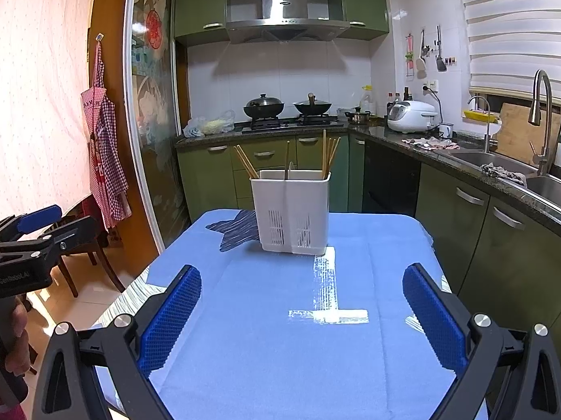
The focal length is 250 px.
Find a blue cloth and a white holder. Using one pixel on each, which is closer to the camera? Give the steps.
Blue cloth: pixel (284, 337), depth ~ 31.0 cm
White holder: pixel (291, 211), depth ~ 45.9 cm
Depths: 31.0 < 45.9
Answer: blue cloth
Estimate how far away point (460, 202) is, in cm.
76.2
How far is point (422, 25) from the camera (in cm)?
135.7
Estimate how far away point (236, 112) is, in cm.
209.6
